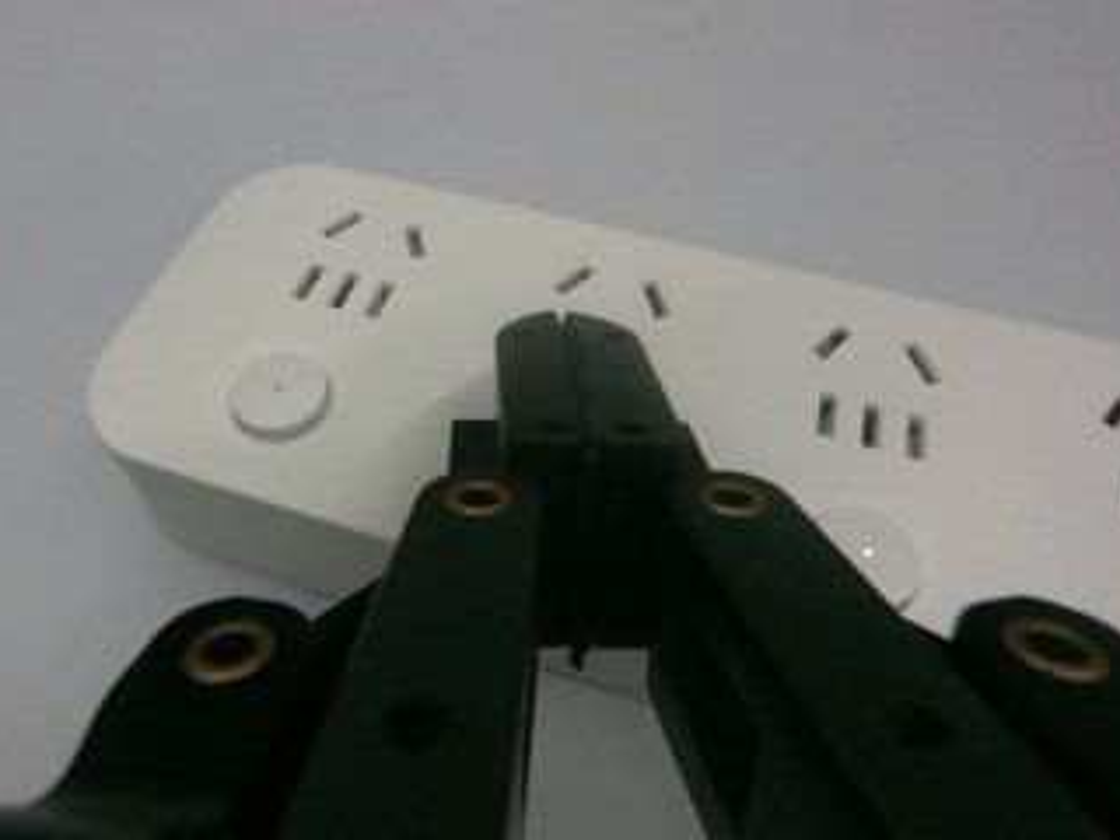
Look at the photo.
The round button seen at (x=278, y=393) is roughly 1.4 cm across.
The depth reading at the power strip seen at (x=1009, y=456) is 10.9 cm.
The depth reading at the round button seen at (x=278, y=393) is 11.3 cm.
